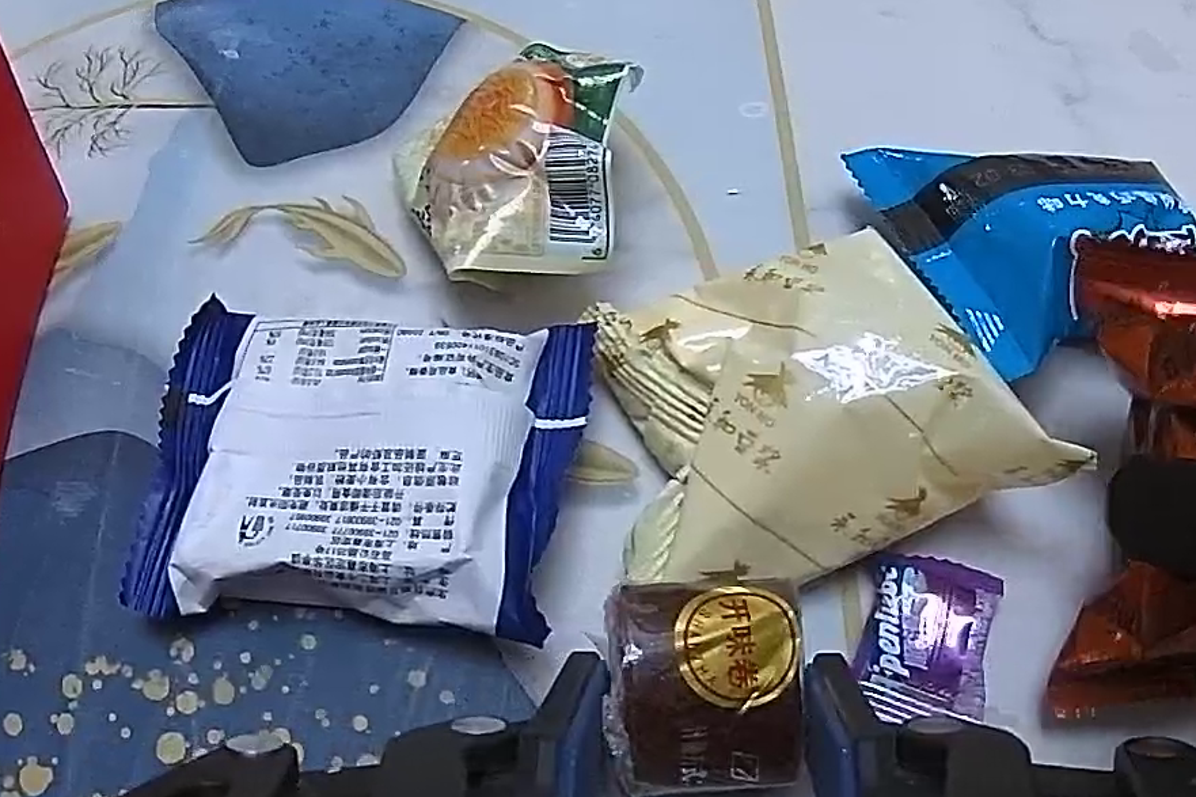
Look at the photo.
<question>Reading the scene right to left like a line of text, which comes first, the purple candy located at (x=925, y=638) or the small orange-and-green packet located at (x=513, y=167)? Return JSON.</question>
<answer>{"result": "the purple candy"}</answer>
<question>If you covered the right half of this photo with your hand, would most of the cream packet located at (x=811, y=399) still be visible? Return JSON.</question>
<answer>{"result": "no"}</answer>
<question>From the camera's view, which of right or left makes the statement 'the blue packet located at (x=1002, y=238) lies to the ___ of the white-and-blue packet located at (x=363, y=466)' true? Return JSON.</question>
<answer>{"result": "right"}</answer>
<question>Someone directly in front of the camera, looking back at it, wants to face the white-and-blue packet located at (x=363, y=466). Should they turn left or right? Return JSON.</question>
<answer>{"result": "right"}</answer>
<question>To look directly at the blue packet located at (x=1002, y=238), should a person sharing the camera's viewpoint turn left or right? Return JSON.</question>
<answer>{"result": "right"}</answer>
